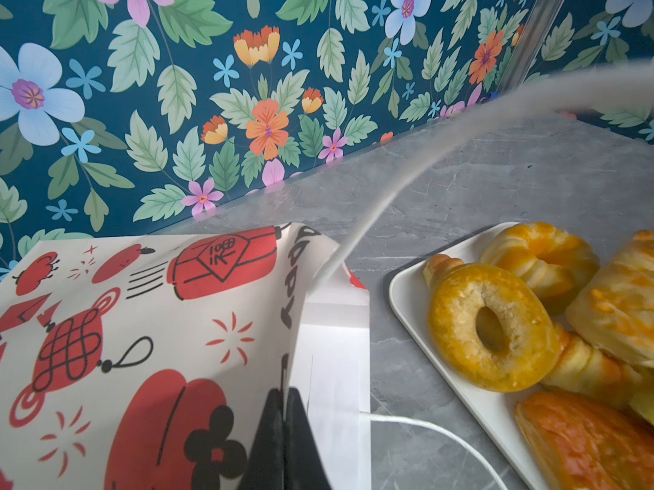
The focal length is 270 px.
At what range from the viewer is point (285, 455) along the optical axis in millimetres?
67

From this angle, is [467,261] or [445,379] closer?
[445,379]

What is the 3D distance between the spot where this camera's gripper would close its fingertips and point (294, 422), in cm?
1.9

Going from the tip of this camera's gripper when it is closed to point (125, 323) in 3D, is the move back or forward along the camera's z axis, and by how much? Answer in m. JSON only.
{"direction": "forward", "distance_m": 0.047}

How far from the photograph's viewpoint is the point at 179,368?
11.8cm

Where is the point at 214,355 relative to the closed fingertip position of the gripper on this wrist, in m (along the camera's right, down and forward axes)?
(-0.038, -0.004, 0.028)

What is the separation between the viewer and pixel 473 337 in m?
0.256

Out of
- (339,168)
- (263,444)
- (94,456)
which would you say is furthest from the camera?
(339,168)

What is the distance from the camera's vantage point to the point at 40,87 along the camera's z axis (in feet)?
0.760

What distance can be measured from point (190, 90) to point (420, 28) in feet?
1.251

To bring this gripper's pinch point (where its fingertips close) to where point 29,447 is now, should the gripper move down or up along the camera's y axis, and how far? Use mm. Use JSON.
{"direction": "down", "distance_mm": 38}

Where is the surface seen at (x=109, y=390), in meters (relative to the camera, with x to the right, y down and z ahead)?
(-0.105, 0.066, 0.118)

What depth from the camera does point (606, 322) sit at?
9.80 inches

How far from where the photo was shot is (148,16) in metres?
0.257

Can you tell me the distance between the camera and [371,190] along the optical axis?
1.425 feet

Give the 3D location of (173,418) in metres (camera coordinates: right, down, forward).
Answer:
(-0.065, 0.068, 0.106)

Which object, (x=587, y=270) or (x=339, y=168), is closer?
(x=587, y=270)

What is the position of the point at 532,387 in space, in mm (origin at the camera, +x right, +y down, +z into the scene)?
(175, 116, 264)

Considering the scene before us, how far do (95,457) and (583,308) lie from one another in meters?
0.352

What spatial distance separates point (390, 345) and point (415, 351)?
0.079 ft

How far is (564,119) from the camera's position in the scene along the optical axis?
23.35 inches

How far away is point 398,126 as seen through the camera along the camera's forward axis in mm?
571

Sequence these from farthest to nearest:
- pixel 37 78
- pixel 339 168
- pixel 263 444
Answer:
pixel 339 168 > pixel 37 78 > pixel 263 444

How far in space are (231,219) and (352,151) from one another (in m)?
0.274

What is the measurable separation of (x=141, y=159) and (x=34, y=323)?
22.6 centimetres

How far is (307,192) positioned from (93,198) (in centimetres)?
28.9

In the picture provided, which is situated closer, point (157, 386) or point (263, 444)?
point (263, 444)
